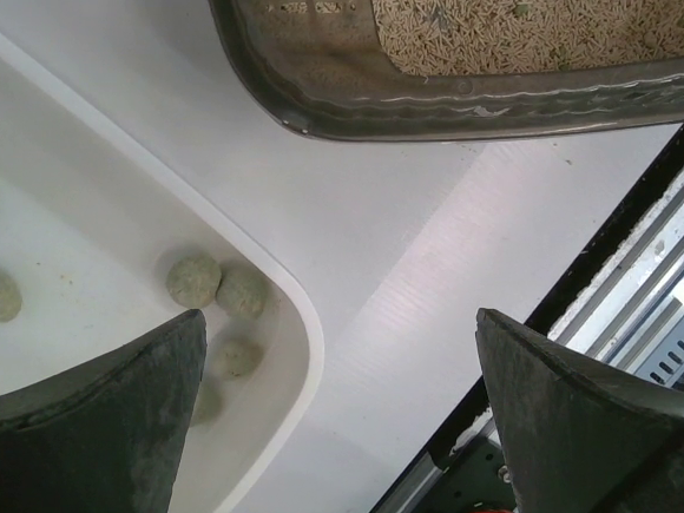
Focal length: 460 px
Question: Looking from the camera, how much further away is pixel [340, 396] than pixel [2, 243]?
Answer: 6.2 cm

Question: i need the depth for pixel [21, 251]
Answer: 27.6 cm

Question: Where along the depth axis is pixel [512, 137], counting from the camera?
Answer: 24.4 cm

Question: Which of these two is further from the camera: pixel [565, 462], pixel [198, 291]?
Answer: pixel [198, 291]

